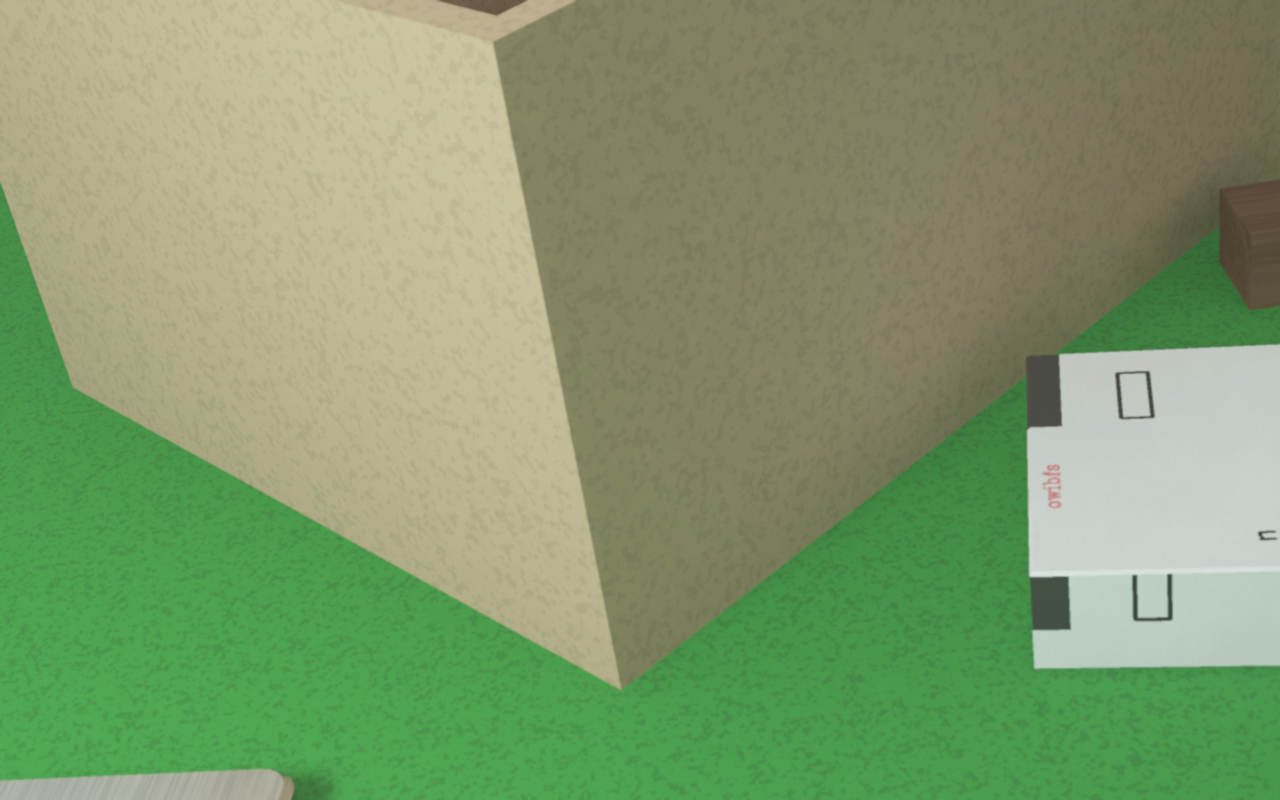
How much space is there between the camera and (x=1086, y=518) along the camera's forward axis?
46.8cm

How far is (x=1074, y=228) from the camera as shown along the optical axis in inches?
22.48

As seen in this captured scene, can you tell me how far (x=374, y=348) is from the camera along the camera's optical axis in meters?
0.492

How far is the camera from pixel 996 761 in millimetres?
445

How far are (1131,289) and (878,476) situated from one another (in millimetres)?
122

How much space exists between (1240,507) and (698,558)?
0.130 metres

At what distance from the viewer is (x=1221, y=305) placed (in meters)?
0.593

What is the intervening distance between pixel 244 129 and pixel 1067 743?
244 mm

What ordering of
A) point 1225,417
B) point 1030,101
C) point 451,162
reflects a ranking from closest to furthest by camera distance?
point 451,162 < point 1225,417 < point 1030,101

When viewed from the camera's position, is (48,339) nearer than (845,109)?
No

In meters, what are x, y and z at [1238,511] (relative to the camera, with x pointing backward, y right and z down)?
(-0.461, 0.139, 0.026)

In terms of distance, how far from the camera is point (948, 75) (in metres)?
0.506

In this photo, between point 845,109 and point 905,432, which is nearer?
point 845,109

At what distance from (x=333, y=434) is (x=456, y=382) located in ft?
0.240

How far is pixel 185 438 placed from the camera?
60.6cm

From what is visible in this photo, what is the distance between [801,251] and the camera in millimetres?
485

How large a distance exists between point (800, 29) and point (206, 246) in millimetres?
175

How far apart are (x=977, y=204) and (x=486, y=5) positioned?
25.3 cm

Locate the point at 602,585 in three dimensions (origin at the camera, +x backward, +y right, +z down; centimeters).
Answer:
(-46.8, -0.9, 4.4)

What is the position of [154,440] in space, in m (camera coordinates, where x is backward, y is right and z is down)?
(-0.618, -0.151, 0.013)

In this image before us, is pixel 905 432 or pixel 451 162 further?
pixel 905 432

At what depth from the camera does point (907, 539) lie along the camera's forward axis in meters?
0.519

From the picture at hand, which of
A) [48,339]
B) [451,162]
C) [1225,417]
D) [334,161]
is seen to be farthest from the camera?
[48,339]
